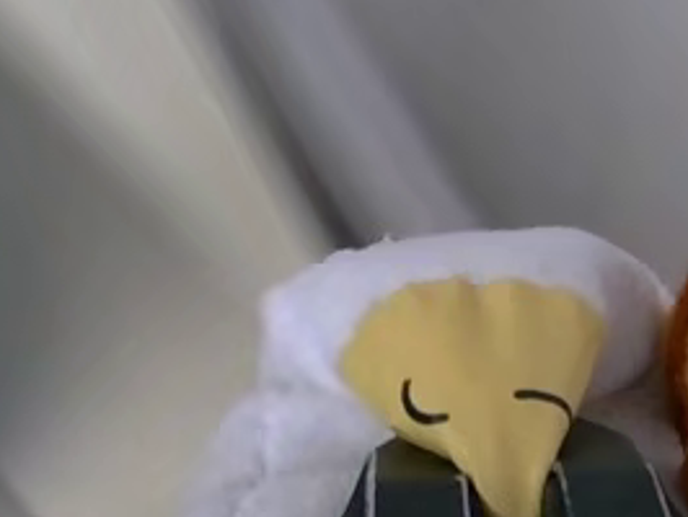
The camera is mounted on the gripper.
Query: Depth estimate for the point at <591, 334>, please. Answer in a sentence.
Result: That's 8.2 cm.
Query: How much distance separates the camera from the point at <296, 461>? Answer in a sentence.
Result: The point at <296, 461> sits about 9.1 cm away.
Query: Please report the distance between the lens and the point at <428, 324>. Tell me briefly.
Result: 8.3 cm.
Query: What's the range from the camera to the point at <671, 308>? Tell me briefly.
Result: Roughly 9.6 cm.
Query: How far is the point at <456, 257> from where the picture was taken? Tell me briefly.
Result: Roughly 9.2 cm from the viewpoint.
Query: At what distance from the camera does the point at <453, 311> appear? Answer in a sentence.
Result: It's 8.3 cm away.
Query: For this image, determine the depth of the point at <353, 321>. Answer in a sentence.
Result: The depth is 8.9 cm.
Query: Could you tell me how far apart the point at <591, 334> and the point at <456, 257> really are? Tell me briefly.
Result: Somewhere around 1.5 cm.
